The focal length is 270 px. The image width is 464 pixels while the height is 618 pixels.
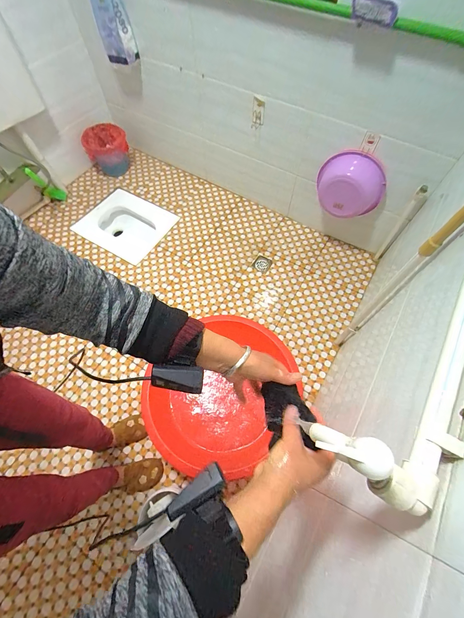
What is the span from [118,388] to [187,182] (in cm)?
133.9

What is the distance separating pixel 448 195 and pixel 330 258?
559 mm

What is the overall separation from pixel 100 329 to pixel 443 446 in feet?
1.342

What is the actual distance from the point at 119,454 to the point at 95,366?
15.67 inches

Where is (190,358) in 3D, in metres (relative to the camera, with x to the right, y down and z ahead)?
(-0.059, 0.068, 0.374)

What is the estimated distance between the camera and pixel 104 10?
1206 millimetres

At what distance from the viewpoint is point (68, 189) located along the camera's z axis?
1664 millimetres

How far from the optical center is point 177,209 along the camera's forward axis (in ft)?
5.419

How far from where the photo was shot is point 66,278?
28.3 cm

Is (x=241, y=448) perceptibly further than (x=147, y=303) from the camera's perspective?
Yes

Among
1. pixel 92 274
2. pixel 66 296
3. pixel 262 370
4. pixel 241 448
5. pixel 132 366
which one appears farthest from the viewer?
pixel 132 366

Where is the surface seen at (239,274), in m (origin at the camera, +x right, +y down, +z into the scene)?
(0.039, -0.185, 1.453)

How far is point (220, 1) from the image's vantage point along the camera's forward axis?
3.314 ft

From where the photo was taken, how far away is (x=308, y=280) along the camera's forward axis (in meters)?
1.425

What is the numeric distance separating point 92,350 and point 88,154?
124.7cm

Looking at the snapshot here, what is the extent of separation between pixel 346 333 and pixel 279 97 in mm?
1084

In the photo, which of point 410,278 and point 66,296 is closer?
point 66,296

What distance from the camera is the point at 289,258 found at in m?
1.491

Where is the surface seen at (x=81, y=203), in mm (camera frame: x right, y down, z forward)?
(-950, -666, 1689)

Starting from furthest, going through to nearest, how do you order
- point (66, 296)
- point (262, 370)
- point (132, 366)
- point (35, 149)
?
point (35, 149)
point (132, 366)
point (262, 370)
point (66, 296)

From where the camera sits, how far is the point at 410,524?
301 mm

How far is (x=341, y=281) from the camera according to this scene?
140.7cm
